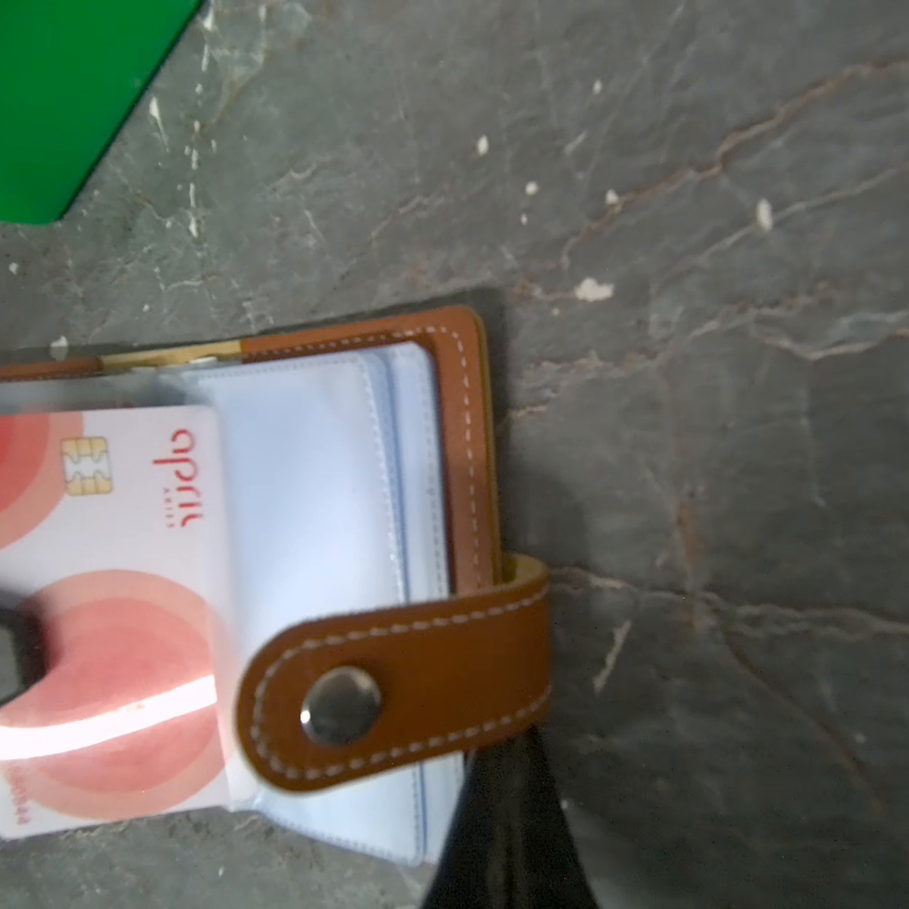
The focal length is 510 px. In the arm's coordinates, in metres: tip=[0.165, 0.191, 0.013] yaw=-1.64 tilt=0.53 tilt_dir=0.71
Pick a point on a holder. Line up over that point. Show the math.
Holder: at (467, 440)
Spot straight below the gripper: (514, 729)
Error right in the picture ≈ -0.006 m
Error up in the picture ≈ 0.054 m
Picture right, in the arm's axes = (cos(yaw), sin(yaw)) = (cos(-1.64), sin(-1.64)) = (-0.069, -0.998)
Picture up, in the arm's axes = (-sin(yaw), cos(yaw)) = (0.998, -0.069)
Move = error right · picture right + error up · picture up = -0.006 · (-0.069, -0.998) + 0.054 · (0.998, -0.069) = (0.054, 0.002) m
Goal = tip + move = (0.165, 0.191) + (0.054, 0.002) = (0.219, 0.193) m
Distance to move = √(0.054² + 0.002²) = 0.054 m
Lined up to begin with (within 0.02 m)? 0.054 ≥ 0.02, so no
